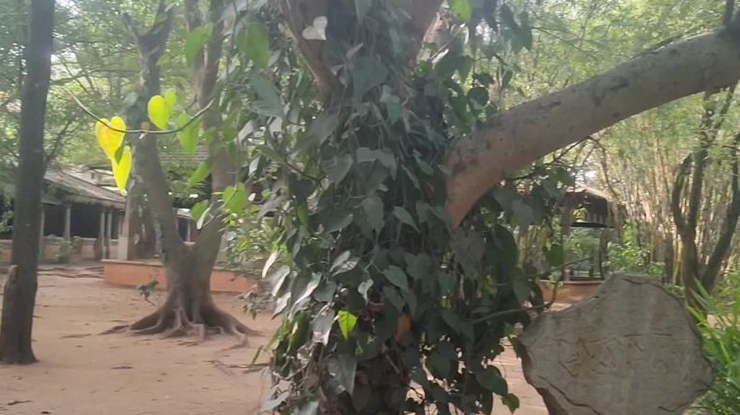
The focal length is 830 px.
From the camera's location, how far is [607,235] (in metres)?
15.9

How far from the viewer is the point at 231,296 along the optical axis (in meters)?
17.3

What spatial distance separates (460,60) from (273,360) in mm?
1486

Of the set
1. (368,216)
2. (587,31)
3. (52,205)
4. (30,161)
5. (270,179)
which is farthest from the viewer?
(52,205)

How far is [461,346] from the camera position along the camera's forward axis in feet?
10.9

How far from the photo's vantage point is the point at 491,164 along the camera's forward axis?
3395 mm

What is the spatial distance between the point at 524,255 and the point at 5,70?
9927 mm

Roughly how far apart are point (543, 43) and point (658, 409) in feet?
23.6

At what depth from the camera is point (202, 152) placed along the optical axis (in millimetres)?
16492

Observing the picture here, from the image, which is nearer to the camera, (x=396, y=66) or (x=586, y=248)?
(x=396, y=66)

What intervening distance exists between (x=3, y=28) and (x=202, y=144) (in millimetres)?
8485

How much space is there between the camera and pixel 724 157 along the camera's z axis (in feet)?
27.1

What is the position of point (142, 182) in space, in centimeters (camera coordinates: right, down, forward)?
(-304, -33, 1100)

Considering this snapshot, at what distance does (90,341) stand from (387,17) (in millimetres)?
8487

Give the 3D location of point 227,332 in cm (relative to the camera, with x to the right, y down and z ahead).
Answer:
(-198, 174, 1142)

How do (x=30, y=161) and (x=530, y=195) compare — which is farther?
(x=30, y=161)

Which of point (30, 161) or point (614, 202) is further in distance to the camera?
point (614, 202)

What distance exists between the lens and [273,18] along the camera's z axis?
3245mm

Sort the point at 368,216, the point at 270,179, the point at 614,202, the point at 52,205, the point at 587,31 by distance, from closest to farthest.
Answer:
the point at 368,216 → the point at 270,179 → the point at 587,31 → the point at 614,202 → the point at 52,205

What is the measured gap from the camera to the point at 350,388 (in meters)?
2.91

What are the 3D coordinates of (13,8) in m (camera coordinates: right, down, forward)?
(-4.87, -2.71, 11.26)

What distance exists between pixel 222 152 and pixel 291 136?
0.45 meters

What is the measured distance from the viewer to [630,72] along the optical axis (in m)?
3.47
